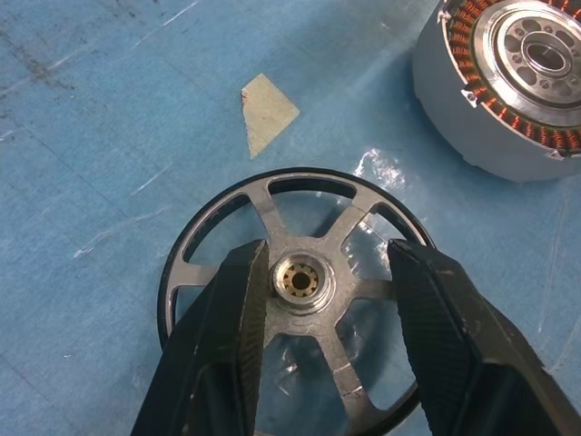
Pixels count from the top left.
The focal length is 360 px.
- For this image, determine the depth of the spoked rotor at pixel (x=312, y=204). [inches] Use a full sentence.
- The spoked rotor at pixel (x=312, y=204) lies at roughly 5 inches from the camera.
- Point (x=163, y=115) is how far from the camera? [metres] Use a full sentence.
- Point (x=163, y=115) has a depth from the camera of 0.14 metres.
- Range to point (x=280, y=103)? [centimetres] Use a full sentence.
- In camera coordinates, point (x=280, y=103) has a depth of 15 centimetres.
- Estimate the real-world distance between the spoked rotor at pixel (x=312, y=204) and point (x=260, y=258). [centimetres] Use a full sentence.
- The estimated distance from point (x=260, y=258) to the spoked rotor at pixel (x=312, y=204) is 5 centimetres.
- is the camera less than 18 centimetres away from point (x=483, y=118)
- yes
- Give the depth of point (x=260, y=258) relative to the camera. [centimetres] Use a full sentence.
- The camera is separated from point (x=260, y=258) by 9 centimetres.
